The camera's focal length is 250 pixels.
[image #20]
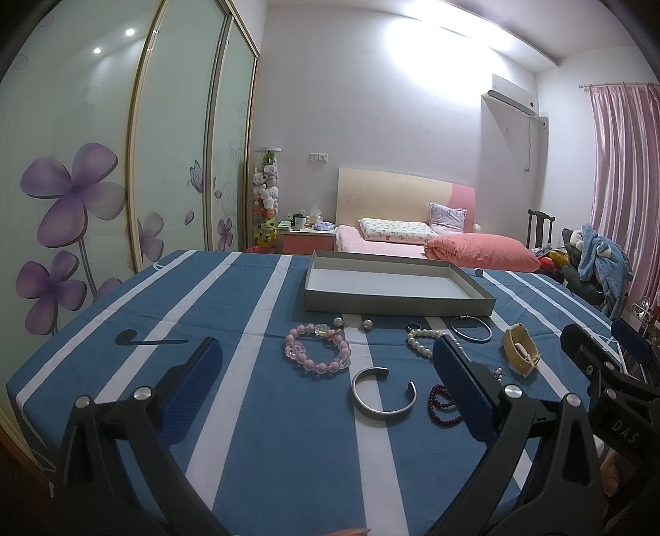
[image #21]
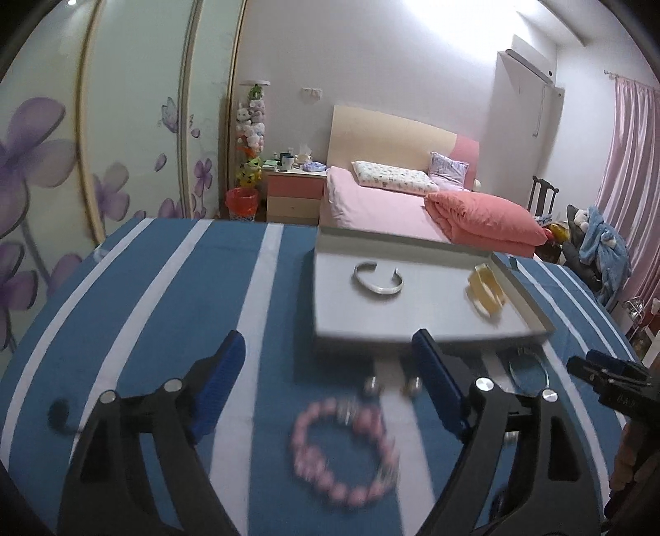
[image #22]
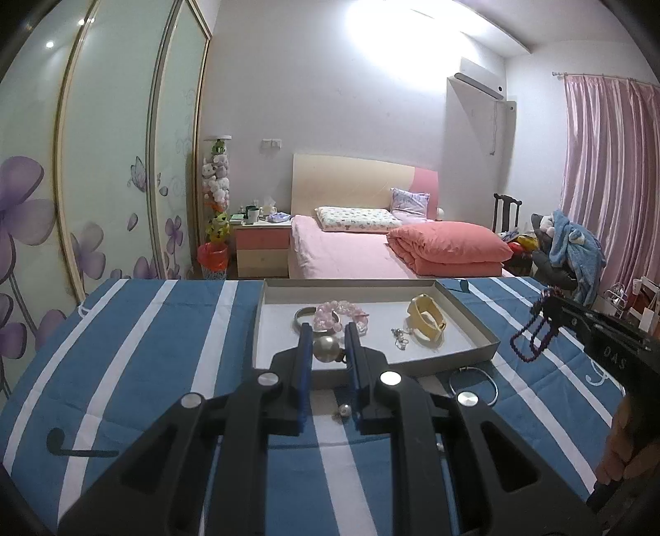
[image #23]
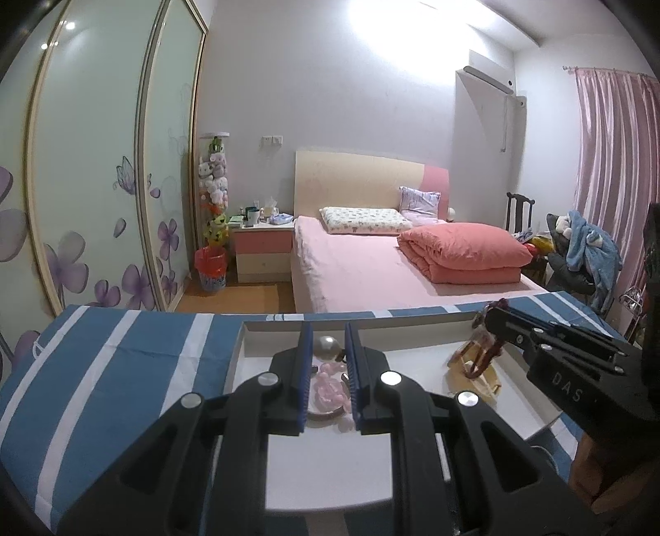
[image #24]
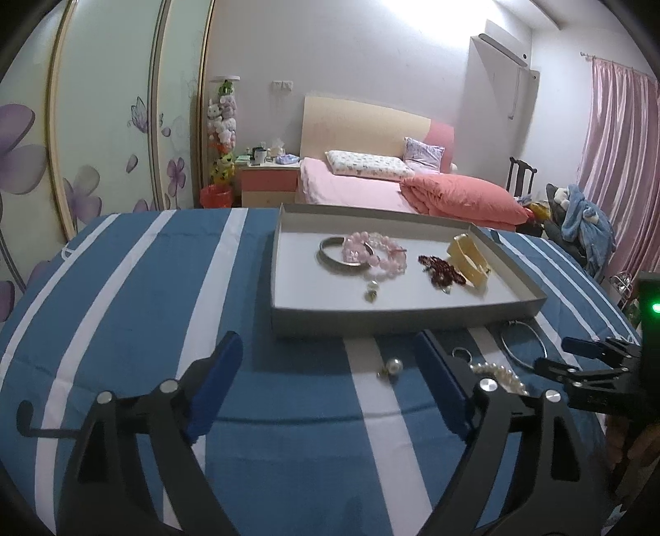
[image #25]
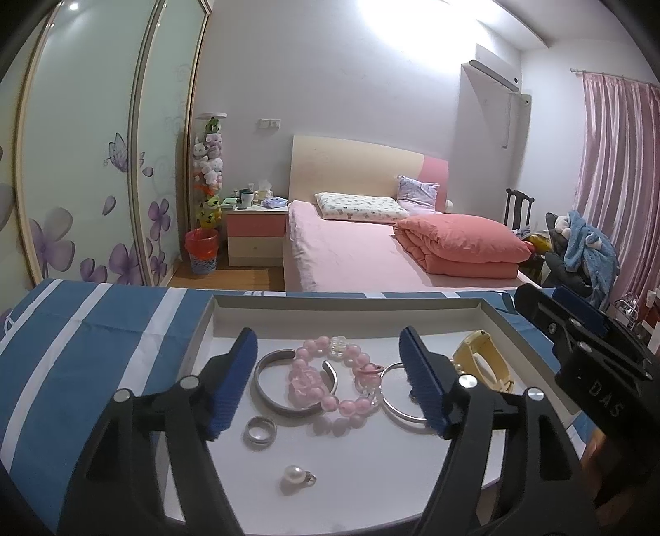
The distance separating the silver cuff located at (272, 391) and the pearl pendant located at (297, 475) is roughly 3.0in.
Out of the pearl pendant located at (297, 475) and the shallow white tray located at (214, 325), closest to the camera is the pearl pendant.
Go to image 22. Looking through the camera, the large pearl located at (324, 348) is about 4.6in away.
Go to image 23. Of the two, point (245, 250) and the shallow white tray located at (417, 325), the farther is point (245, 250).
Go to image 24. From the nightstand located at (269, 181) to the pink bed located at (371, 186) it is 30.6in.
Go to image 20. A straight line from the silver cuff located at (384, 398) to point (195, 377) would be 7.8in long.
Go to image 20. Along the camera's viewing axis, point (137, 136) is 28.0in out.
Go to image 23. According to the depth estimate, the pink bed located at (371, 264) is 52.5in from the camera.
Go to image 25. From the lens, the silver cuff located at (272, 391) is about 7.0in away.
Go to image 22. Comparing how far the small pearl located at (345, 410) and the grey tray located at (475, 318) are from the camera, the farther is the grey tray.
